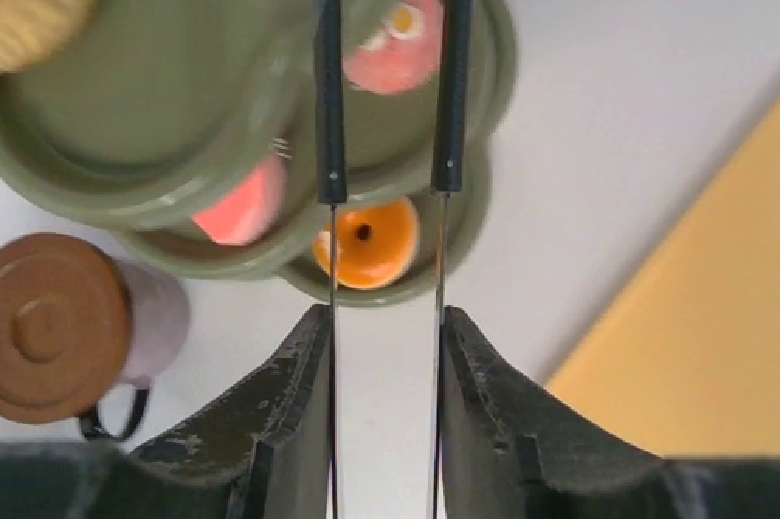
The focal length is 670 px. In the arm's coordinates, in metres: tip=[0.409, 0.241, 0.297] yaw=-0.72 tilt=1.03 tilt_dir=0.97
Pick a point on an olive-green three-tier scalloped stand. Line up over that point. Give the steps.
Olive-green three-tier scalloped stand: pixel (127, 129)
Spot straight below the gripper: (475, 323)
Error right in the image ~ -0.095 m
Error up in the image ~ 0.062 m
Image right, in the arm's axes = (cos(yaw), sin(yaw)) = (cos(-0.72), sin(-0.72)) = (0.752, -0.659)
Image up, in the arm's axes = (-sin(yaw), cos(yaw)) = (0.659, 0.752)
Move = error right * image right + error up * image up = -0.095 * (0.752, -0.659) + 0.062 * (0.659, 0.752) = (-0.031, 0.109) m
Goal = tip + move = (0.409, 0.241) + (-0.031, 0.109) = (0.378, 0.350) m
Length of the move = sqrt((-0.031)**2 + 0.109**2) = 0.113 m
Lined up before moving (within 0.02 m)? 0.113 >= 0.02, so no
